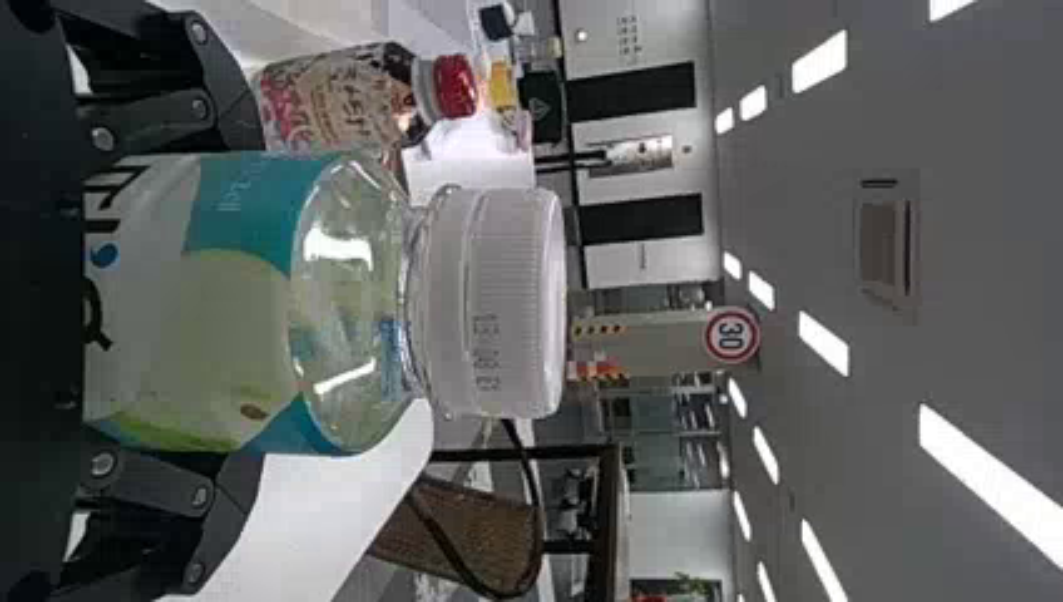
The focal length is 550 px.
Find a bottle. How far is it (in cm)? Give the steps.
Pixel: (364, 96)
Edges: (356, 46), (376, 150)
Apparent size = √((376 − 356)² + (150 − 46)²) = 106 px
Real size ≈ 6.1 cm
Depth = focal length × real size ÷ apparent size = 550 × 6.1 ÷ 106 = 31.7 cm
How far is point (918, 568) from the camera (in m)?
3.434
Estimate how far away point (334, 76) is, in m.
0.321
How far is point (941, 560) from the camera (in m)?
3.163
